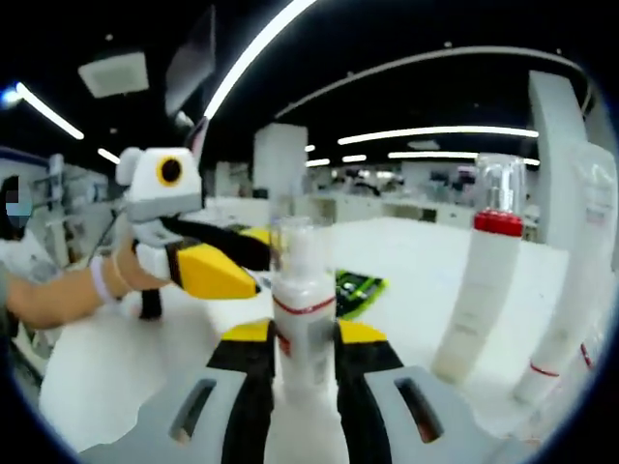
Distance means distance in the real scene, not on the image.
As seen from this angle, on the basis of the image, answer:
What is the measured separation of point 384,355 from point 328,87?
3.614 meters

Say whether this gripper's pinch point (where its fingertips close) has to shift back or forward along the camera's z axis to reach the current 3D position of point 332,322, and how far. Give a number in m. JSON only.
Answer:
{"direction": "back", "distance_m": 0.026}

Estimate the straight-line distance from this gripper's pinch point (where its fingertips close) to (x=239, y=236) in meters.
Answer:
0.080

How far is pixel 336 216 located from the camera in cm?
311.2

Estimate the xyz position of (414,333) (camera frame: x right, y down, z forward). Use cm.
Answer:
(10.9, 10.3, 17.1)

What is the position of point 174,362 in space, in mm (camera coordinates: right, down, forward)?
(-117, 115, 126)

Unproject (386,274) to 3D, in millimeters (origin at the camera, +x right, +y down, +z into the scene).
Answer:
(134, 70, 325)

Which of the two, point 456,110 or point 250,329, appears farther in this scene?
point 456,110

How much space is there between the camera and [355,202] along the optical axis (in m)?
2.870

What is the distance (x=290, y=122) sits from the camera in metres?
4.232

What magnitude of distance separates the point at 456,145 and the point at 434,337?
16.928 ft

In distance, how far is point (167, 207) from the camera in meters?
0.152

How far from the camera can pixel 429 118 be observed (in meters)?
3.238

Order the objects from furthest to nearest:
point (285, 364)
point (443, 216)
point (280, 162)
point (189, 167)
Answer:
point (280, 162), point (443, 216), point (189, 167), point (285, 364)

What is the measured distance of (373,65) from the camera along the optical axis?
2.074 meters

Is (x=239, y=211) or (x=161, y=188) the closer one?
(x=161, y=188)

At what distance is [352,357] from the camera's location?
7.1 cm

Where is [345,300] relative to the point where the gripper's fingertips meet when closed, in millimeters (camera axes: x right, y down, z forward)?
(37, 30, 118)

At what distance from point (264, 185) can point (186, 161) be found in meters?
4.325

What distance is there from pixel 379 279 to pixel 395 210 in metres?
2.466

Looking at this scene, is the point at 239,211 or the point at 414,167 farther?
the point at 414,167

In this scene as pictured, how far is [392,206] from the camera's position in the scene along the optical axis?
2.521 m

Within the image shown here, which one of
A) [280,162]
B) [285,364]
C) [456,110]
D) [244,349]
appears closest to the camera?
[244,349]

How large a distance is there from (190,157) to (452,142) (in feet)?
17.188

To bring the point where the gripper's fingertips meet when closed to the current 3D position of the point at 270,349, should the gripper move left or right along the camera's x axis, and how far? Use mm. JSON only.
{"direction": "left", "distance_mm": 28}

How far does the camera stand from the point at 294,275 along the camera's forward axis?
91 mm

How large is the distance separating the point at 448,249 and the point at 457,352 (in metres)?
0.419
